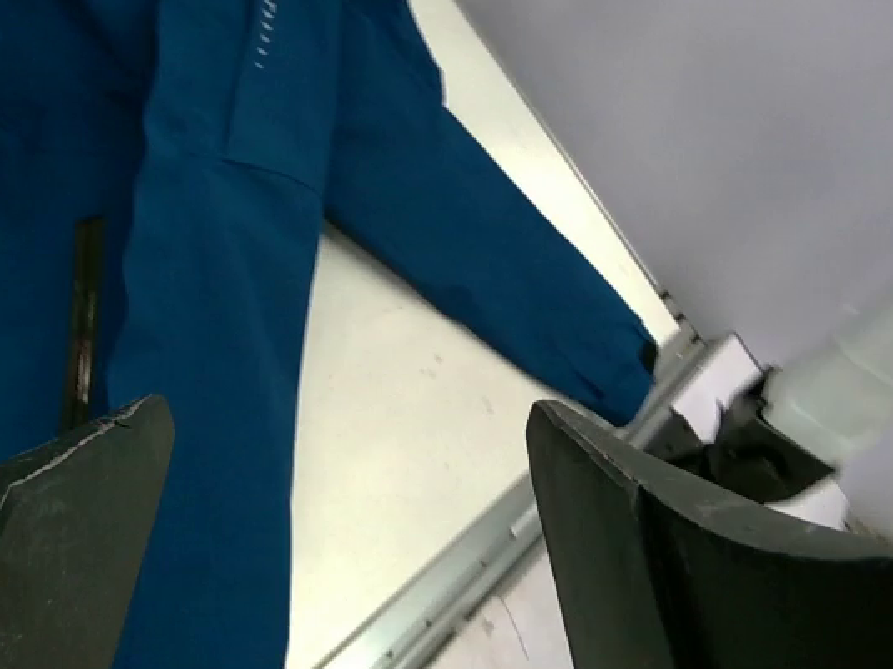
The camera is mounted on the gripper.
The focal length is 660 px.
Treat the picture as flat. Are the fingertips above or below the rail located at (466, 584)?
Above.
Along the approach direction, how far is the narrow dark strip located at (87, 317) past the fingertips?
12.7cm.
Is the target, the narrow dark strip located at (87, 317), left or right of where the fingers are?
Left.
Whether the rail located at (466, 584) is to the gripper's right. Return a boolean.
True
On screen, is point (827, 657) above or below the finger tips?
Below.
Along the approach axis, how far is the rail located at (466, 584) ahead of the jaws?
6.2cm.
